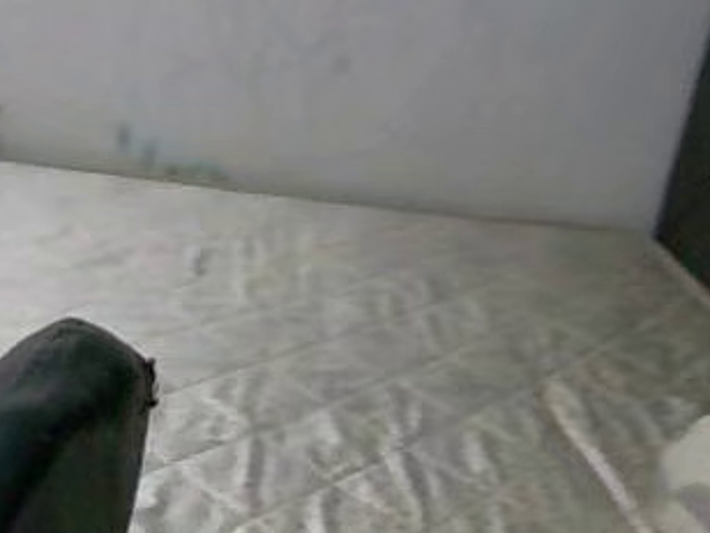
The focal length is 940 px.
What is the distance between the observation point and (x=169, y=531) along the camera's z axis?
69.3 centimetres

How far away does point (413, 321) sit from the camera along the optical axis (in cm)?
107.7

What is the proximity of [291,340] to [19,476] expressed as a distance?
0.929 metres

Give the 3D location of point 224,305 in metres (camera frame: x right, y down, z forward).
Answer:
(-0.143, 0.044, 1.047)

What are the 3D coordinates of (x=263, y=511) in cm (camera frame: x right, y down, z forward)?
(-7.1, 19.0, 72.8)

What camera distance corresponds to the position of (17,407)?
75 millimetres

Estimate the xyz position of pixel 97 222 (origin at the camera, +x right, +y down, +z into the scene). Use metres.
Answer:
(-0.324, -0.054, 1.211)

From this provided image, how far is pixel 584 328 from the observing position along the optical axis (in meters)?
1.127

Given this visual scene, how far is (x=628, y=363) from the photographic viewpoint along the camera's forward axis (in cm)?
105.8

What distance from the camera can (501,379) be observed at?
3.227 feet

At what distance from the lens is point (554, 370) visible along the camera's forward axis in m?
1.017

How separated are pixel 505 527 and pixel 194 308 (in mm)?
438

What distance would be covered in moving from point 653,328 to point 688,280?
19.2 centimetres

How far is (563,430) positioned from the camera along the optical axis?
2.979 feet

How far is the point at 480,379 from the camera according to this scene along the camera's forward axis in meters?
0.977

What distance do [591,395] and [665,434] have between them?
0.088 metres
